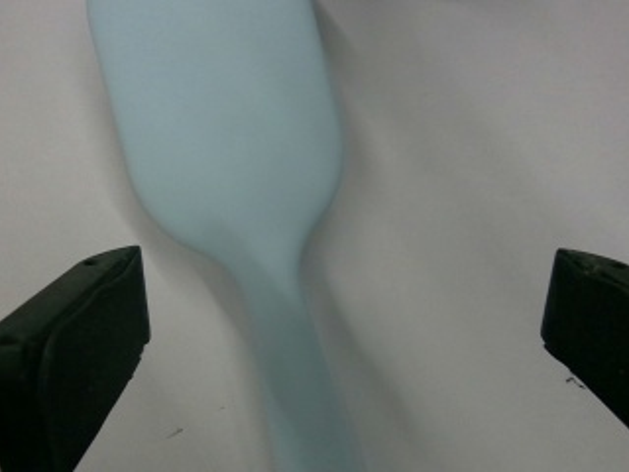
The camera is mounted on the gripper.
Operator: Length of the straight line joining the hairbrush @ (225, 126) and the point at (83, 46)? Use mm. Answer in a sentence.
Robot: Between the hairbrush @ (225, 126) and the point at (83, 46), the distance is 88 mm.
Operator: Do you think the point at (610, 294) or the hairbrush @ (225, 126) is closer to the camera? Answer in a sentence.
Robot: In the depth comparison of the point at (610, 294) and the hairbrush @ (225, 126), the closer one is the point at (610, 294).
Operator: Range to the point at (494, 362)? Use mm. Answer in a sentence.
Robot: From the lens, the point at (494, 362) is about 170 mm away.
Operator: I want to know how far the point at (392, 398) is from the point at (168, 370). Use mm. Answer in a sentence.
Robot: In the real scene, the point at (392, 398) and the point at (168, 370) are separated by 87 mm, point to point.
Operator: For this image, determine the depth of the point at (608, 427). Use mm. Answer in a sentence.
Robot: The camera sees the point at (608, 427) at a depth of 170 mm.
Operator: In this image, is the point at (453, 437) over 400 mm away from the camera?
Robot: no
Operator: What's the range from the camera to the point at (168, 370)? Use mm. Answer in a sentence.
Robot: The z-distance from the camera to the point at (168, 370) is 162 mm.
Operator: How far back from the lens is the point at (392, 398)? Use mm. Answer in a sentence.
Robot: From the viewpoint of this photo, the point at (392, 398) is 166 mm away.
